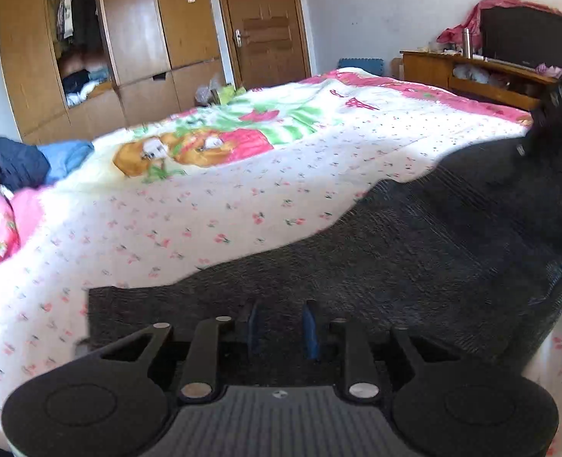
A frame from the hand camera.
1. distance from camera to the wooden door located at column 266, row 31?
1) 254 cm
2) 405 cm
1
2. distance from camera to the wooden wardrobe located at column 86, row 50?
1) 240 cm
2) 154 cm
2
3. distance from camera to the bedsheet located at column 162, row 222?
1) 15 cm
2) 72 cm
3) 33 cm
4) 156 cm
3
